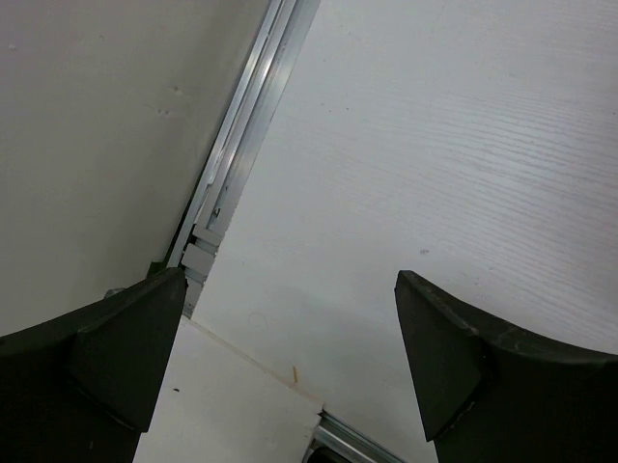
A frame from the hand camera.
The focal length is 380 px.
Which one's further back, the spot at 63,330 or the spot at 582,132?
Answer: The spot at 582,132
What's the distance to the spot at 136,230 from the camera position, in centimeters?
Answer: 36.2 centimetres
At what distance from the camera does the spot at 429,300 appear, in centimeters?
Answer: 11.1 centimetres
